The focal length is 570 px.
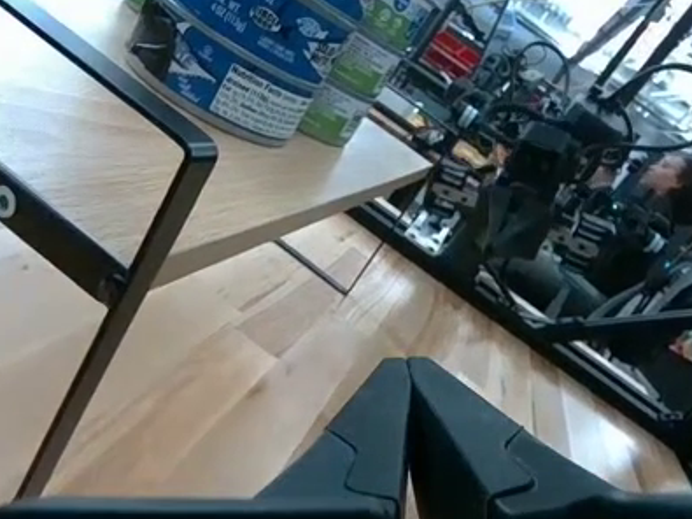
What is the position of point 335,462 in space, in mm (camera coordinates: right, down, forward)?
(-1, 23, 64)

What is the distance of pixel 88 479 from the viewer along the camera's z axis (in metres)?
0.24

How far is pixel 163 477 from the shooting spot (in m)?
0.27

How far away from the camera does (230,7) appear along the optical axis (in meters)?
0.22

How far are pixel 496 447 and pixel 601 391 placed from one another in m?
0.74

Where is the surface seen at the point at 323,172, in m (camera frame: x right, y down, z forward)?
(-0.011, -0.043, 0.285)

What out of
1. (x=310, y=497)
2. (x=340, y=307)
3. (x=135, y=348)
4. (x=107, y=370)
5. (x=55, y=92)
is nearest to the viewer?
(x=310, y=497)

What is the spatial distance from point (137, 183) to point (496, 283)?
0.63 m

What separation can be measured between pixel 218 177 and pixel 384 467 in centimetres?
15.5

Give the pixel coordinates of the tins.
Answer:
[254,46]

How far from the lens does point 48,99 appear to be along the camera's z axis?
6.85 inches

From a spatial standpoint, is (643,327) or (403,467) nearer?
(403,467)

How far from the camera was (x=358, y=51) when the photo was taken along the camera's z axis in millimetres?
308

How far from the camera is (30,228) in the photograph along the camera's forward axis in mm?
132

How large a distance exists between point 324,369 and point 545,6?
418.5 centimetres

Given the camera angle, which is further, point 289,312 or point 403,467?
point 289,312

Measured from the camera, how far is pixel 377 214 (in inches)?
29.96

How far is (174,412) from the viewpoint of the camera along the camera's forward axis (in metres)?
0.30
